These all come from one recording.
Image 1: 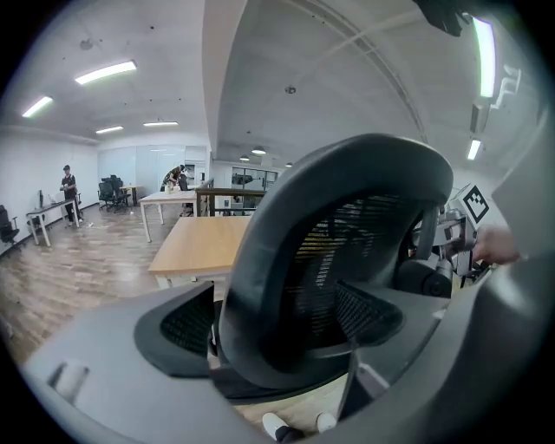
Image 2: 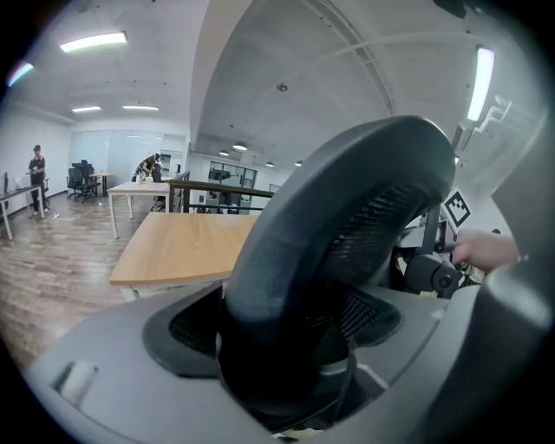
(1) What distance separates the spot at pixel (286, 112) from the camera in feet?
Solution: Around 11.0 feet.
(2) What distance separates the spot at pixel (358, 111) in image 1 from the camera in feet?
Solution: Around 8.9 feet.
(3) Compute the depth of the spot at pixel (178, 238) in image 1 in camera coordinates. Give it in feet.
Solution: Around 2.5 feet.
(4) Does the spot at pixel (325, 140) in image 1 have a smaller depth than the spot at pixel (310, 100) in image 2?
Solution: Nope.
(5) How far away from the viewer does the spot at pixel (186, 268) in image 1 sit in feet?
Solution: Around 1.7 feet.
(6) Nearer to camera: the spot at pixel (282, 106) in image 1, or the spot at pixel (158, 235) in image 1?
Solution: The spot at pixel (158, 235) in image 1.
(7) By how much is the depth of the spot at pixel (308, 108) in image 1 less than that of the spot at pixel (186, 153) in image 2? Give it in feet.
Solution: 3.7 feet.
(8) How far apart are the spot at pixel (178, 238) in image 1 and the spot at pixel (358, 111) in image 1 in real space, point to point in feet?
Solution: Around 15.7 feet.
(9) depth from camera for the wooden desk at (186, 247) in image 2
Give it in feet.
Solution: Around 2.0 feet.
